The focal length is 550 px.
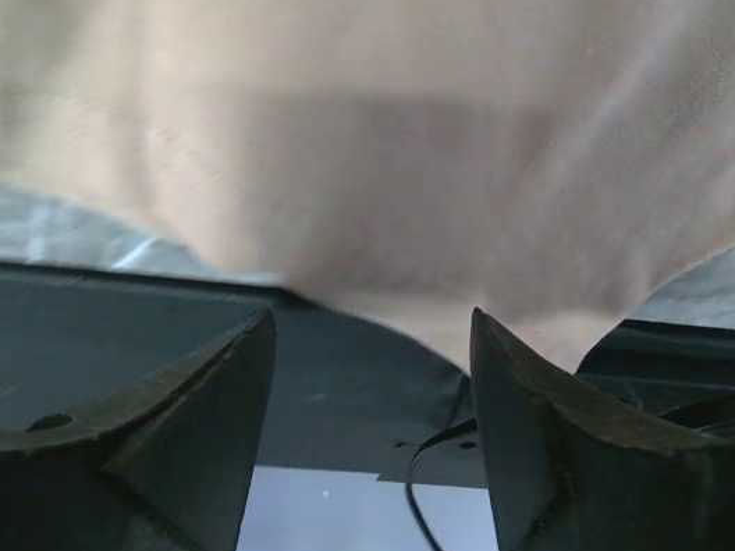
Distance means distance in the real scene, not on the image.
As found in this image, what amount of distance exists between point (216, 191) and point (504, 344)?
0.239 feet

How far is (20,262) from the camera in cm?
15.0

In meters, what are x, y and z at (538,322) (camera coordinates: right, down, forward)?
(0.050, 0.014, 0.159)

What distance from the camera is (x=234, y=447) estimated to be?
0.112 metres

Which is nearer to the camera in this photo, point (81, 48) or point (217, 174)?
point (81, 48)

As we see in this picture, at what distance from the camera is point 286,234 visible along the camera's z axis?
0.449 ft

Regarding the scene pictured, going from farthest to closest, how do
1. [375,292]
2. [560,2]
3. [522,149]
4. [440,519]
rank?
[440,519] → [375,292] → [522,149] → [560,2]

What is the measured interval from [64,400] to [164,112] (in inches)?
5.48

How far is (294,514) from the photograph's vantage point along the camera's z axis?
0.294 meters

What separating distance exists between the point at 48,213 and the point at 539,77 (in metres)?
0.117

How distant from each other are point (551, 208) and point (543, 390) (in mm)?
53

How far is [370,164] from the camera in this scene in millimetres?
119

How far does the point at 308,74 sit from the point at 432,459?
17.8 cm

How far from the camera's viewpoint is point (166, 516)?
79mm

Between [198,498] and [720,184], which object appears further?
[720,184]

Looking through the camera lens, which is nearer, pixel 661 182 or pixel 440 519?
pixel 661 182

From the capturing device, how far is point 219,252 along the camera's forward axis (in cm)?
14.3

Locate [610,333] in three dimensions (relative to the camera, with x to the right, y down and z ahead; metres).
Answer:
(0.074, 0.018, 0.165)

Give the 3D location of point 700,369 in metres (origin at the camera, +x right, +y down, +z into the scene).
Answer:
(0.108, 0.031, 0.173)

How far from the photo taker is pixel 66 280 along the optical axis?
15.2 centimetres

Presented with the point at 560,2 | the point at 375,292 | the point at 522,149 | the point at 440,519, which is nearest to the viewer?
the point at 560,2

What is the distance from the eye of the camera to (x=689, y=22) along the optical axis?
0.303 ft
